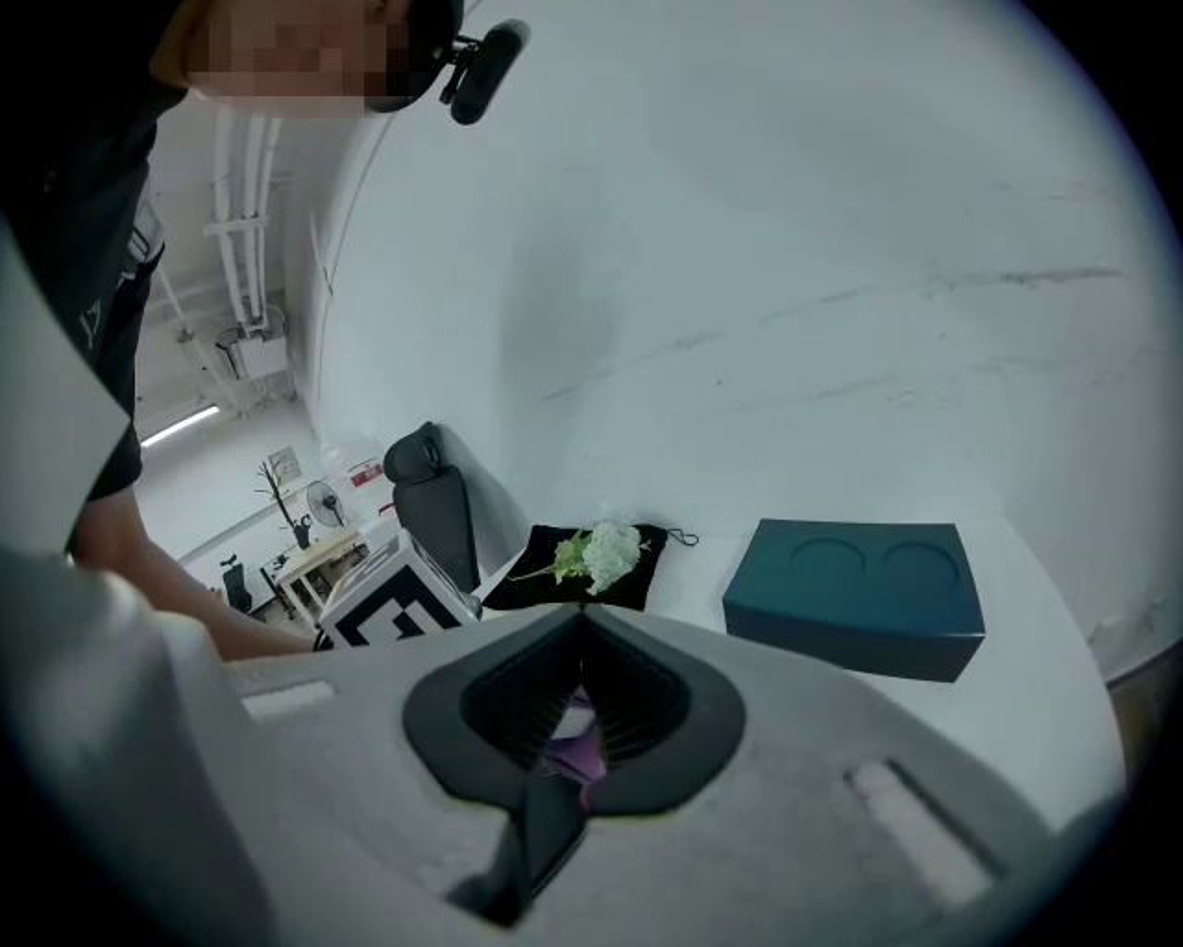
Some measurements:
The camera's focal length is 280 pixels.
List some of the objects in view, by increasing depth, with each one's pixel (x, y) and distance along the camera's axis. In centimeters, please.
- black drawstring pouch: [629, 590]; 36.8 cm
- white artificial flower: [612, 552]; 40.9 cm
- black office chair: [429, 494]; 83.0 cm

